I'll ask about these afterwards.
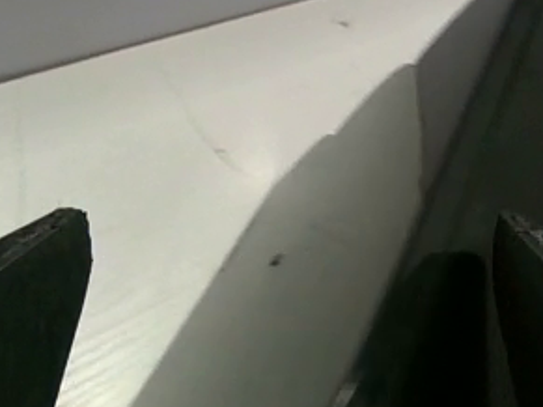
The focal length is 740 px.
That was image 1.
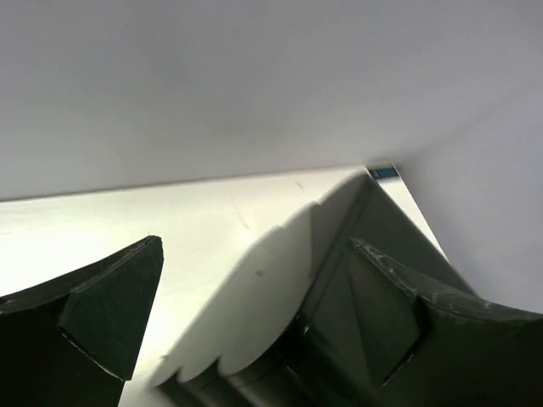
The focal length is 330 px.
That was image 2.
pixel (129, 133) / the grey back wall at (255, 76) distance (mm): 110
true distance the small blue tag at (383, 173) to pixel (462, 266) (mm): 272
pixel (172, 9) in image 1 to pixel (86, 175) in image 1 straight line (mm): 92
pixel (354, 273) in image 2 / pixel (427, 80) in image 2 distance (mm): 349
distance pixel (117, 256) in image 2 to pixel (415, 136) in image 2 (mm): 584
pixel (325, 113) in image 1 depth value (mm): 400
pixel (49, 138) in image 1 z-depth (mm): 321
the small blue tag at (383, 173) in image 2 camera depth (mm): 671
